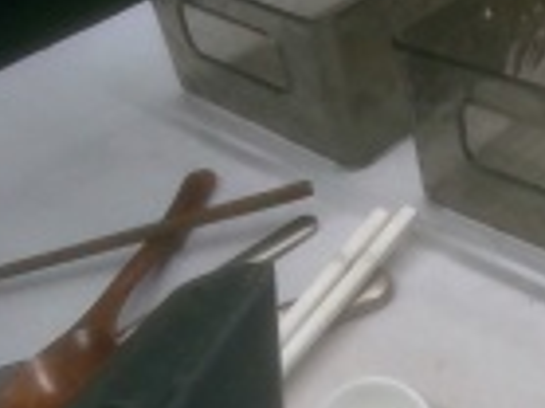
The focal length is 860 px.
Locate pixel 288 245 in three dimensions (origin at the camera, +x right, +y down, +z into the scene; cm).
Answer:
(0.8, 1.8, 37.1)

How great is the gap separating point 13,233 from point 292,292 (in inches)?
5.96

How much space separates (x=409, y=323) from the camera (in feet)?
1.034

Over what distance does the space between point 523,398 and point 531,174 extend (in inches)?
3.51

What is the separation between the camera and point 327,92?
384 millimetres

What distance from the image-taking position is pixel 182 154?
0.455 metres

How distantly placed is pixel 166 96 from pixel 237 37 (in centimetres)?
9.5

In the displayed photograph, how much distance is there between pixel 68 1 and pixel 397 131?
1.073 ft

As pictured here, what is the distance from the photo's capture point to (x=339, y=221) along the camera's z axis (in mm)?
377

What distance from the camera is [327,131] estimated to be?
0.403m

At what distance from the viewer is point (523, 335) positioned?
29.4 cm

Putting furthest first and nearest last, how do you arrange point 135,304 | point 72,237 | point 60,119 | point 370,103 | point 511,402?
point 60,119 → point 72,237 → point 370,103 → point 135,304 → point 511,402

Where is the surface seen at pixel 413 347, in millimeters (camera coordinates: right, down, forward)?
(51, 52, 305)

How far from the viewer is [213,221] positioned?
0.386m

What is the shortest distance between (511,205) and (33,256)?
0.681 feet

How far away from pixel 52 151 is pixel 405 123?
0.192 meters

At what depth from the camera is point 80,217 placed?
43.1cm

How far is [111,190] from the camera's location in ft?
1.456

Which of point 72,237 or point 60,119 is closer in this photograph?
point 72,237

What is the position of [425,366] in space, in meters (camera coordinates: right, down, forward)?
(0.054, 0.058, 0.296)

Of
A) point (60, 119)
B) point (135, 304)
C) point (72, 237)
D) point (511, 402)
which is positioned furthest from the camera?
point (60, 119)

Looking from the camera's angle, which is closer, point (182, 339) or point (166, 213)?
point (182, 339)
